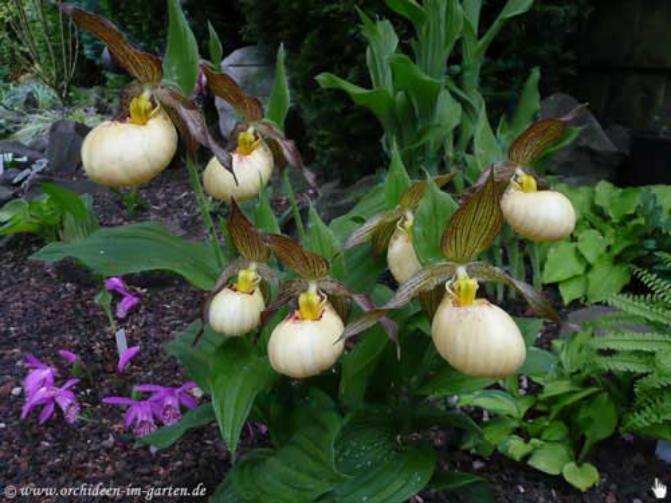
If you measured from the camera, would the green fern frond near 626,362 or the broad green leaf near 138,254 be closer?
The broad green leaf is closest.
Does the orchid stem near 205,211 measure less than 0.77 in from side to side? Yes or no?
yes
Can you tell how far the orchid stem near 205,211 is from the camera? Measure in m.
Approximately 0.856 m.
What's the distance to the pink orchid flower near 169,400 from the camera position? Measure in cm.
98.2 cm from the camera.
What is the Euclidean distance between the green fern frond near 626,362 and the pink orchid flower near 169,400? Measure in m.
Estimated: 0.479 m.
